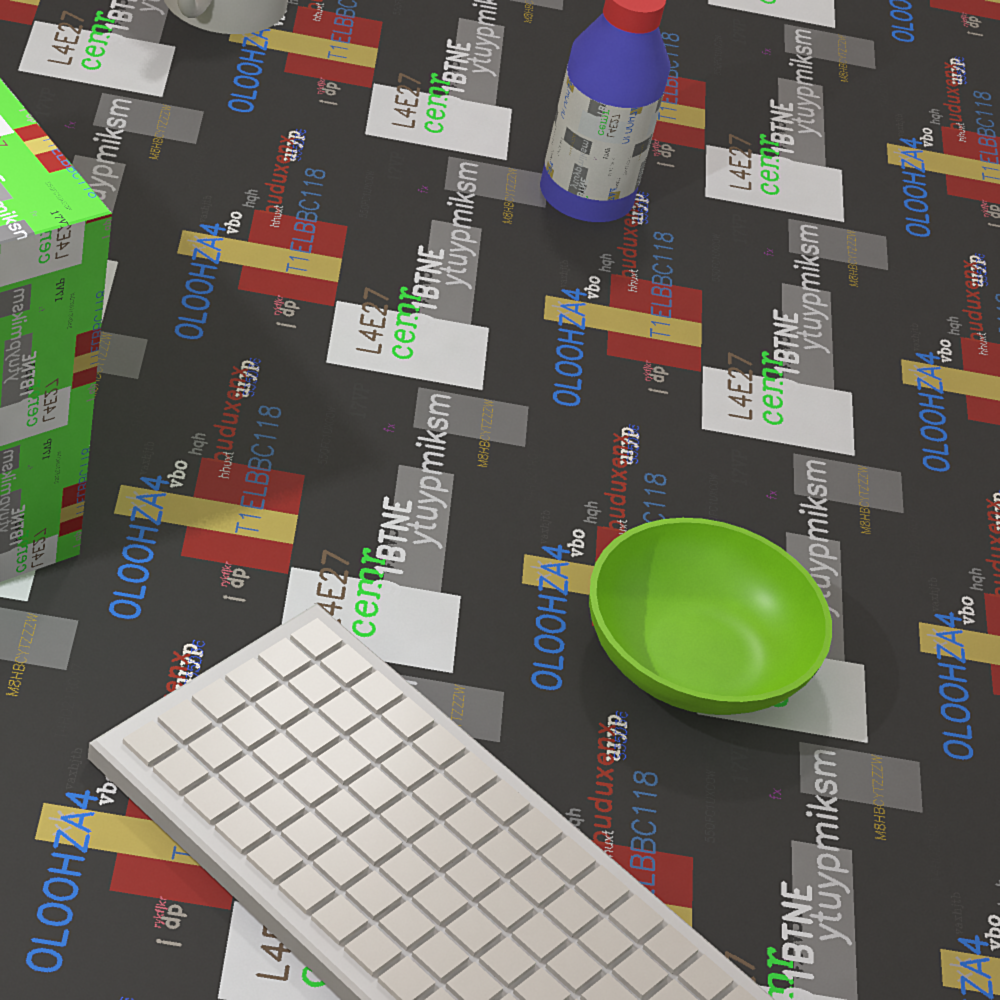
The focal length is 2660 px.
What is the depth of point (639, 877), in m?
1.116
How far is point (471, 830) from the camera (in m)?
1.096
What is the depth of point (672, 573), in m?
1.231
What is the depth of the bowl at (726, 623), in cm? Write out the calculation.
Real size: about 11.0 cm
Opposite edges: (591, 578), (825, 656)
Size in pixels = sqrt((825 - 591)^2 + (656 - 578)^2) = 247 px
Distance = focal length * real size / size in pixels = 2660 * 11.0 / 247 = 118.5 cm
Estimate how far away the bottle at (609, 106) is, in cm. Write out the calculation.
Real size: about 5.1 cm
Opposite edges: (561, 95), (656, 118)
Size in pixels = sqrt((656 - 561)^2 + (118 - 95)^2) = 98 px
Distance = focal length * real size / size in pixels = 2660 * 5.1 / 98 = 138.4 cm
